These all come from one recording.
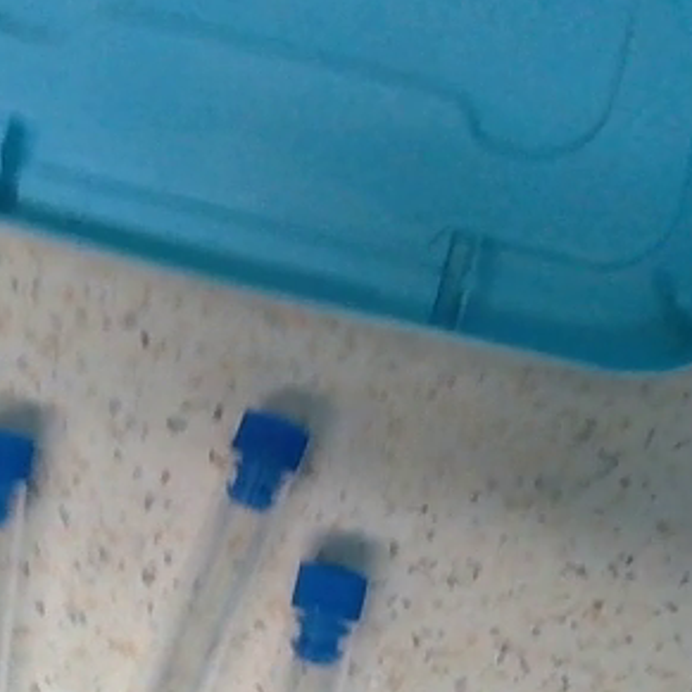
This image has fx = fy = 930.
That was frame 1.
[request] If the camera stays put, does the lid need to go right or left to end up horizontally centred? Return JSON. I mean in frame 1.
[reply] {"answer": "left"}
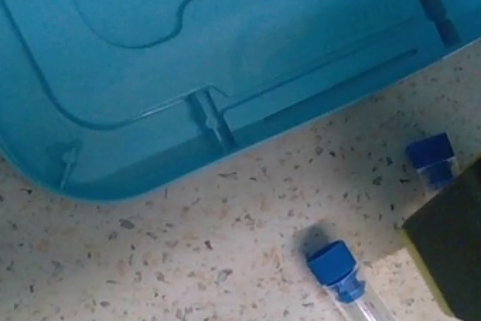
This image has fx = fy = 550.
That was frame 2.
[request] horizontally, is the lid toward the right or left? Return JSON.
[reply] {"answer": "left"}
